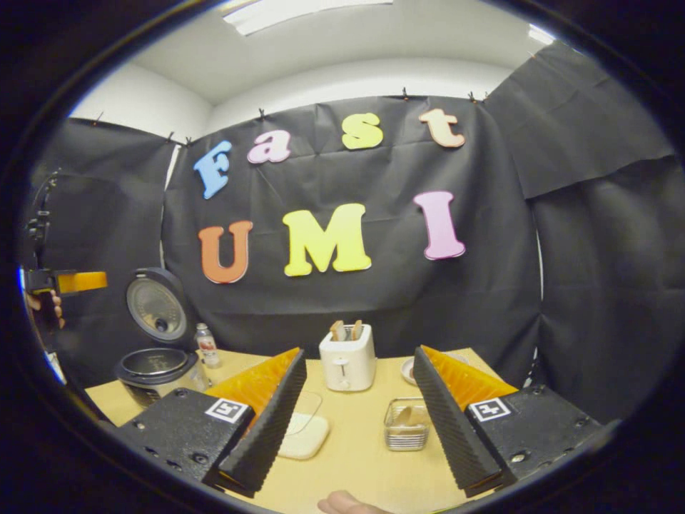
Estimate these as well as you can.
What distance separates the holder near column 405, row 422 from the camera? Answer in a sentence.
The holder near column 405, row 422 lies at roughly 28.7 cm from the camera.
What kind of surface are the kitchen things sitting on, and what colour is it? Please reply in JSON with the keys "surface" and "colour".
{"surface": "table", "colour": "light yellowish tan"}
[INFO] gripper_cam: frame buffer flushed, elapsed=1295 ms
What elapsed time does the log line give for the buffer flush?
1295 ms
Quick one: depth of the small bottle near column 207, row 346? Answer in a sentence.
Relative to the camera, the small bottle near column 207, row 346 sits at a depth of 65.2 cm.
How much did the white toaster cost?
Can't tell from the photo.
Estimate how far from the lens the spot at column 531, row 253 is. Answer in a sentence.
In camera coordinates, the spot at column 531, row 253 has a depth of 76.0 cm.
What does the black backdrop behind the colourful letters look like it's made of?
It looks like it's made of black fabric.
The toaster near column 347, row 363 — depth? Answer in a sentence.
From the viewpoint of this photo, the toaster near column 347, row 363 is 52.2 cm away.
